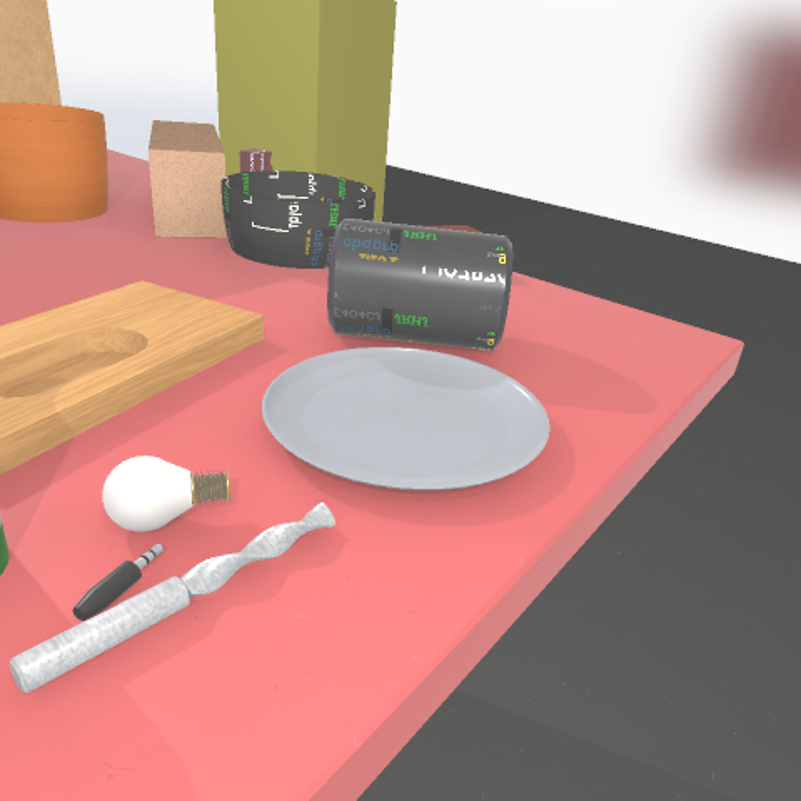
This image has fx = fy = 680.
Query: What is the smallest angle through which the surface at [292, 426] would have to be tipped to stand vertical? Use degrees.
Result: 73
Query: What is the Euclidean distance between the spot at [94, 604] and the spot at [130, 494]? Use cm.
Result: 4
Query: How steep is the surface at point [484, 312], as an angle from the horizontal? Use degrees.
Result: 89
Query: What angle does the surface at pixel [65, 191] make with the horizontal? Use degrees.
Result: 84
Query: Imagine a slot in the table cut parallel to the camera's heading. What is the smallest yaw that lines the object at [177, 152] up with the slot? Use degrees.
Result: 19
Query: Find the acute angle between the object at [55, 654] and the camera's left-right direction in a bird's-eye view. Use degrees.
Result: 46
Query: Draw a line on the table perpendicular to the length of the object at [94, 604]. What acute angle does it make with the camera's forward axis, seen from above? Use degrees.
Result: 66
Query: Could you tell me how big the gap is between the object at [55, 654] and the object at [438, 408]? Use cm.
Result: 2
